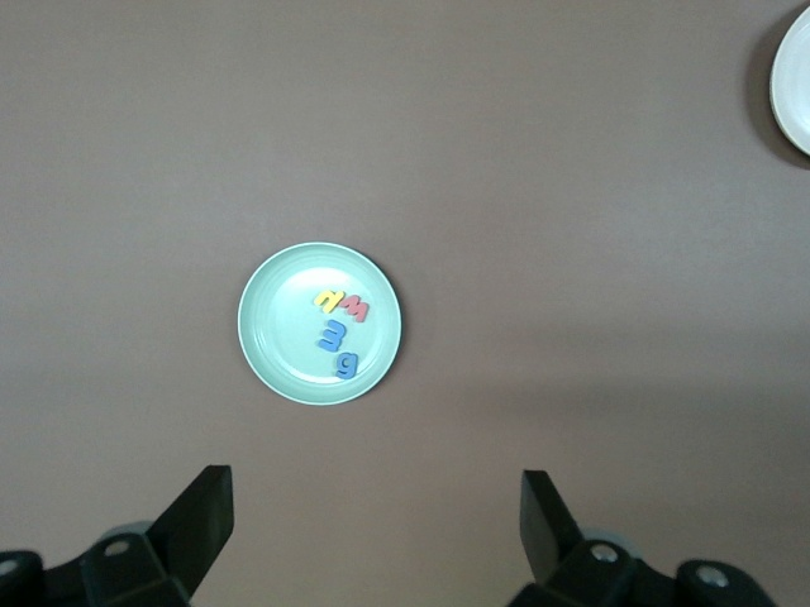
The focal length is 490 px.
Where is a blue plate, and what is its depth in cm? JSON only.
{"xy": [319, 309], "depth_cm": 61.0}
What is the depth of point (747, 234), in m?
0.592
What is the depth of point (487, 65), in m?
0.582
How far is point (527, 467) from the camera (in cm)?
64.5
